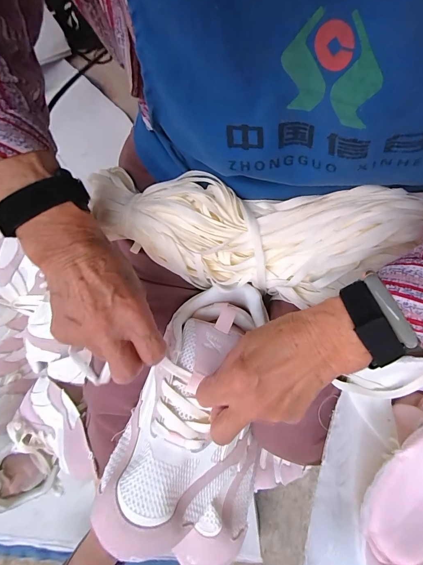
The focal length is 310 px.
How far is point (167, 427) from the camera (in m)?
0.27
